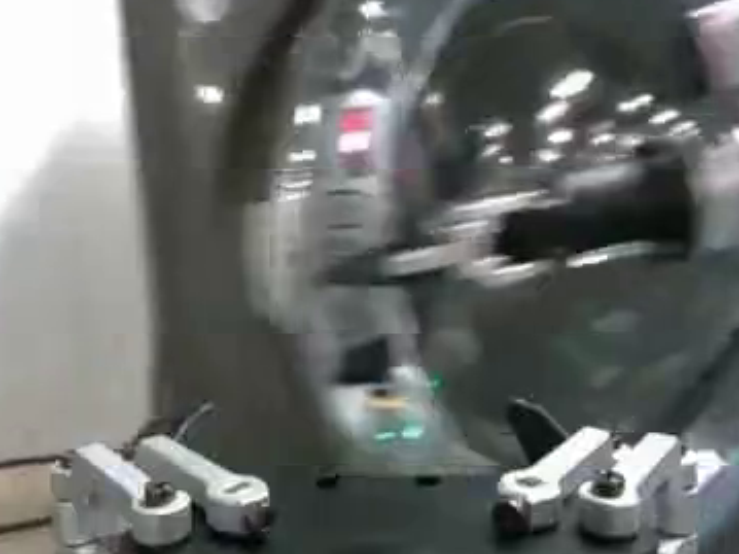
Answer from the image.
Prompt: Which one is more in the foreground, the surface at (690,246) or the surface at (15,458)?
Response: the surface at (690,246)

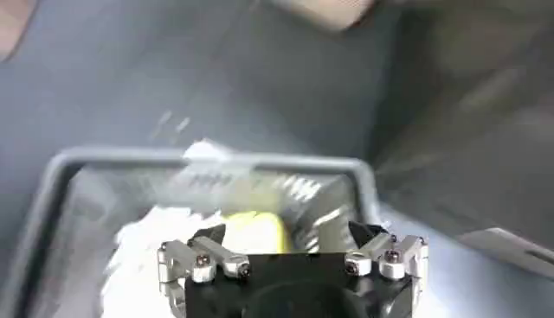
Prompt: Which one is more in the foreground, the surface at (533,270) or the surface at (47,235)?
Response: the surface at (47,235)

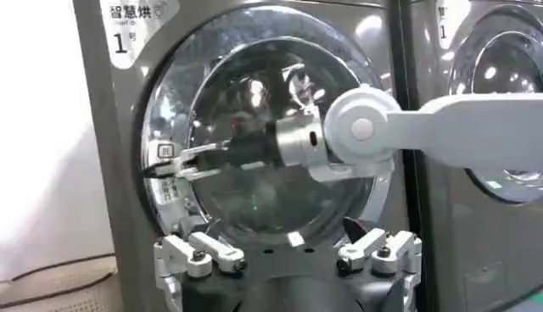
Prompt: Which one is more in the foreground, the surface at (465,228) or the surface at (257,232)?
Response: the surface at (257,232)

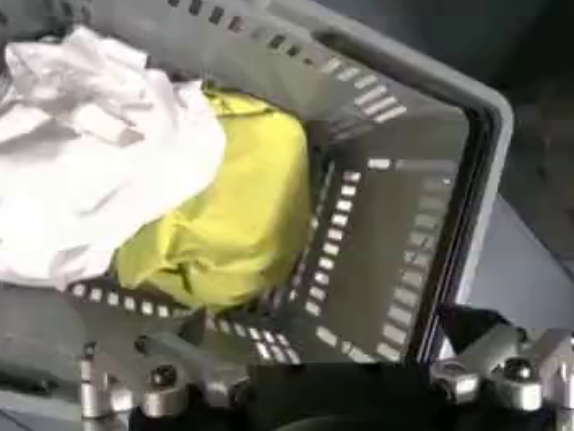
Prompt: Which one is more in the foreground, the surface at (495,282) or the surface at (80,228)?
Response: the surface at (80,228)

